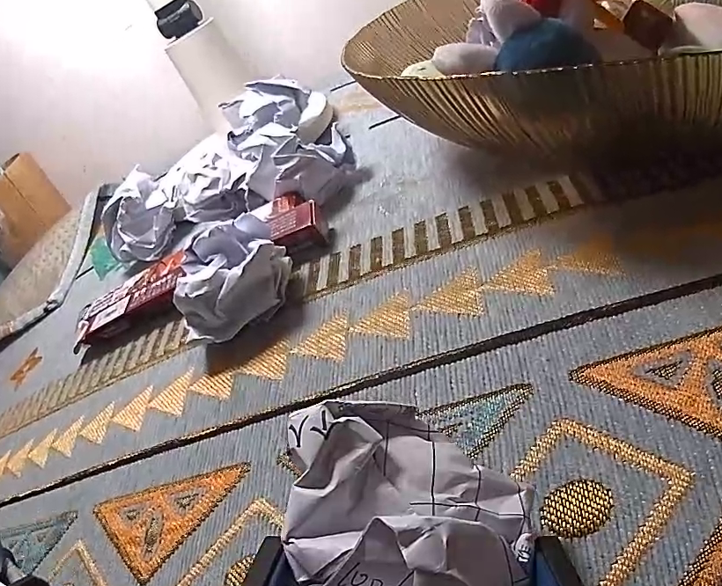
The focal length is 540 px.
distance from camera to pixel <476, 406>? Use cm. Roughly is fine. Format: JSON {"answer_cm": 16}
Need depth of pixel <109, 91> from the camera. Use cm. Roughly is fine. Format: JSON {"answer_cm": 48}
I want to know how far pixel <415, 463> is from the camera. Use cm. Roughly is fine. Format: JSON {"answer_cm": 11}
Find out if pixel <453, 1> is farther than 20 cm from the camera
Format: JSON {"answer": true}
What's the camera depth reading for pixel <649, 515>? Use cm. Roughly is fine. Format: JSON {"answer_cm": 11}
